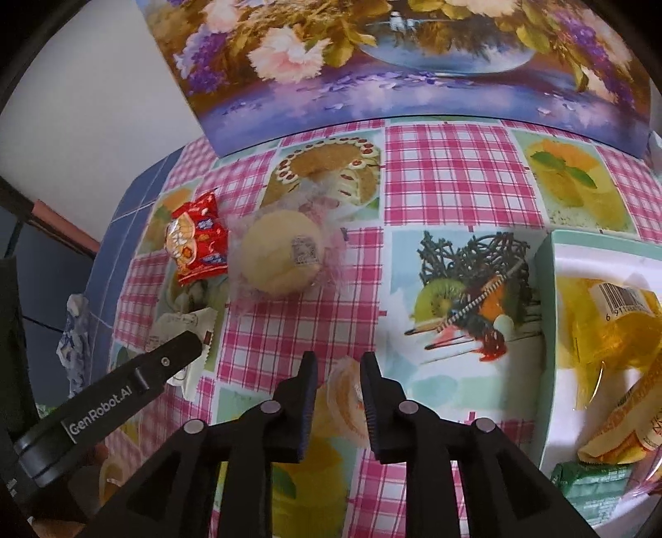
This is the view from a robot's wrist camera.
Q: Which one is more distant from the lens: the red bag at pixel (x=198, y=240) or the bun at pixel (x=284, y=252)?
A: The red bag.
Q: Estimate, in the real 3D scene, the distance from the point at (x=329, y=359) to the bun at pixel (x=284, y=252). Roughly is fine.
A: 0.07 meters.
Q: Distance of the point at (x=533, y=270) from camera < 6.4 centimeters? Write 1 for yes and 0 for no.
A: 0
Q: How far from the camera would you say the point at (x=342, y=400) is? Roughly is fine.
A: 0.15 meters.
